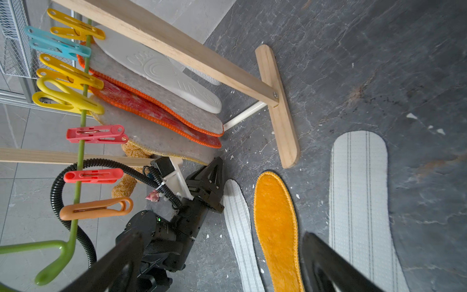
Q: Suppose the white insole at (360, 238) is pushed on its left side, camera view. Does it slide toward the red clip at (99, 175)?
A: no
Q: The red clip at (99, 175) would end up on which side, left or right, if the picture were turned through 180°?
A: right
Q: If this image were displayed normally, would the white insole at (360, 238) show up on the left or right half?
A: right
